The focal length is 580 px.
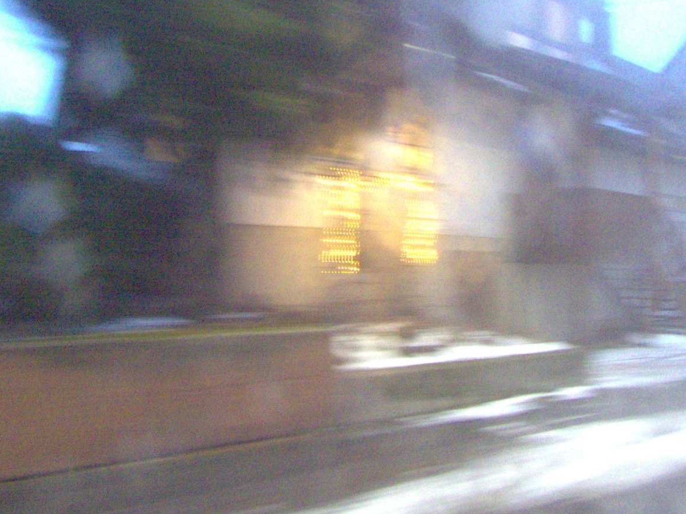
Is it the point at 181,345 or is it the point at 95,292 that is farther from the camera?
the point at 95,292

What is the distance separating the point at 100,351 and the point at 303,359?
1638 mm

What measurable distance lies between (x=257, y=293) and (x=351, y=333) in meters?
1.69

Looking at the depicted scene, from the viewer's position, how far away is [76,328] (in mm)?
3965

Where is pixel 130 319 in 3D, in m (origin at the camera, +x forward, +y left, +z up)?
(4.51, 1.68, -0.48)

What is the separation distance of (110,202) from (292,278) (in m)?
2.70

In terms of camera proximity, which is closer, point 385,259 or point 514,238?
point 385,259

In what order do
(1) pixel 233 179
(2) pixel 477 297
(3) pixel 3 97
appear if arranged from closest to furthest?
(3) pixel 3 97
(1) pixel 233 179
(2) pixel 477 297

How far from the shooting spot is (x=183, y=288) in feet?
17.1

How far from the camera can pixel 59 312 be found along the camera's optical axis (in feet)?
15.9

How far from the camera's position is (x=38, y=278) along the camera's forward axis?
4.91 meters

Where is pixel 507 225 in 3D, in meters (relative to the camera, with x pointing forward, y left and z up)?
(10.07, -2.86, 0.53)

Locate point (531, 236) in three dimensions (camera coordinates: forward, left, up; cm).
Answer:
(976, -318, 32)

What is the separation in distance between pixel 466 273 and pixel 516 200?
1.46m

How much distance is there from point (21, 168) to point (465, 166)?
670 cm

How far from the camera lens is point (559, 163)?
11.2 m

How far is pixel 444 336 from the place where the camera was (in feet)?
20.7

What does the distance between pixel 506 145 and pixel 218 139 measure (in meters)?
6.91

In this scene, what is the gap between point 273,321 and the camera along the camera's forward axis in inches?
188

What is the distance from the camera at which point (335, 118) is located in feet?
17.4

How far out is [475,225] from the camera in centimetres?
970

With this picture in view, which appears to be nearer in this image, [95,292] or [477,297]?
[95,292]

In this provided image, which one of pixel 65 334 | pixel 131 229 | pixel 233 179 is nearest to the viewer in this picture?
pixel 65 334
